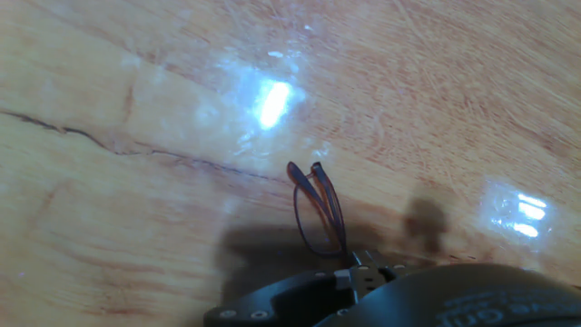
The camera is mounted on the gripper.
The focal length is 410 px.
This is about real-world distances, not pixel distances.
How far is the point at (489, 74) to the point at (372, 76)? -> 76 mm.
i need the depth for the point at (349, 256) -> 251 mm.
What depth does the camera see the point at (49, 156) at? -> 233 mm.
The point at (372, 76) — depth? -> 253 mm.
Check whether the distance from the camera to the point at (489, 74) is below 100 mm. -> No.
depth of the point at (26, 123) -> 231 mm.
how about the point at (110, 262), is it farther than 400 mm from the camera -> No.
